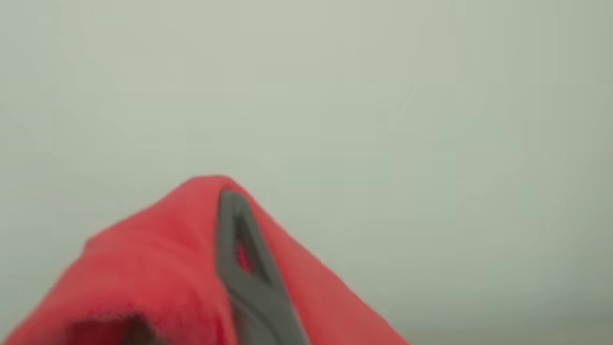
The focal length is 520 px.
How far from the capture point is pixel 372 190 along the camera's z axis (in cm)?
78.4

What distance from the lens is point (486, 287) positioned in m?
0.897

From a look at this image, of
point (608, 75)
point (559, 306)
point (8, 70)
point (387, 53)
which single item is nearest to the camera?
point (8, 70)

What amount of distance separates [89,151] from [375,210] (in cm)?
41.3

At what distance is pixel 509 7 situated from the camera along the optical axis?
2.439ft

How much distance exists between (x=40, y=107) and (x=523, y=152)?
2.181 ft

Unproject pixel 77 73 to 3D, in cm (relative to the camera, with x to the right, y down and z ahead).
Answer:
(-28.0, -12.6, 62.6)

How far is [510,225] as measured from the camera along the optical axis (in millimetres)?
863

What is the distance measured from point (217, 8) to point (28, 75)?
24.5 centimetres

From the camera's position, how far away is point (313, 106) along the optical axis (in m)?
0.718

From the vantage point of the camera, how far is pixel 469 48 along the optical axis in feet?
2.453

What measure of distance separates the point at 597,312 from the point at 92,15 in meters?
0.928

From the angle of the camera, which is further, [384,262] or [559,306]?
[559,306]

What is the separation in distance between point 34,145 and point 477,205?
63.4 cm

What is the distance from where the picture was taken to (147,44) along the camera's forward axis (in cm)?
63.7

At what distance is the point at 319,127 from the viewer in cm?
72.9

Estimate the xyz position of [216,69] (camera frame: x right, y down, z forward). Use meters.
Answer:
(-0.111, -0.130, 0.668)

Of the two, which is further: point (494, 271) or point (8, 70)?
point (494, 271)

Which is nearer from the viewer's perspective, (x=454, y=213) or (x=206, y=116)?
(x=206, y=116)

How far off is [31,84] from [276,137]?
323 mm

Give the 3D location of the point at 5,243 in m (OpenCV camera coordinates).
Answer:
(-0.419, 0.095, 0.670)

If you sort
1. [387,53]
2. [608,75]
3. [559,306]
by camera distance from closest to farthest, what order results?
[387,53] → [608,75] → [559,306]

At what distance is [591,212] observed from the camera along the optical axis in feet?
2.934
